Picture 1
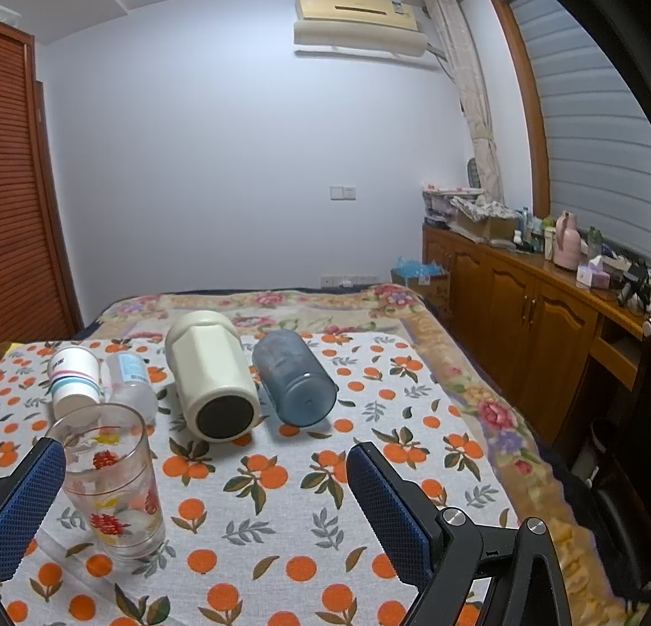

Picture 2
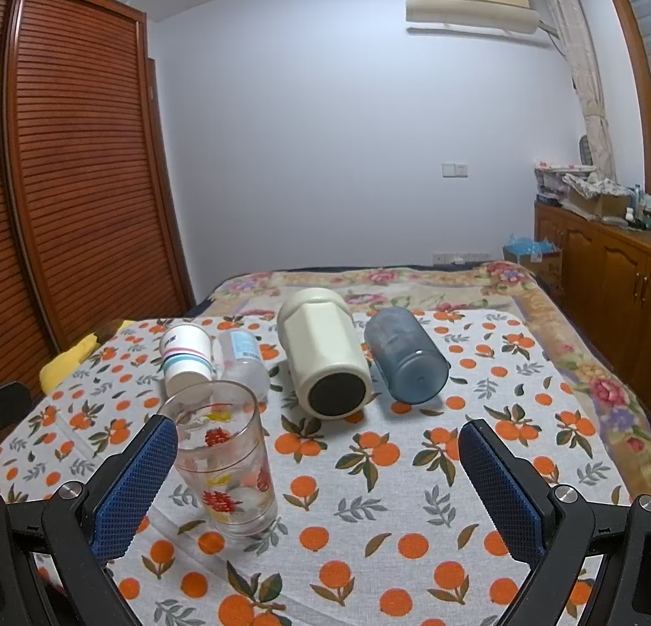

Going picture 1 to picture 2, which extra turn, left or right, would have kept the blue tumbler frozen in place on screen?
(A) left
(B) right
B
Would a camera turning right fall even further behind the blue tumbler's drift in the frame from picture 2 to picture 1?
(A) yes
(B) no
A
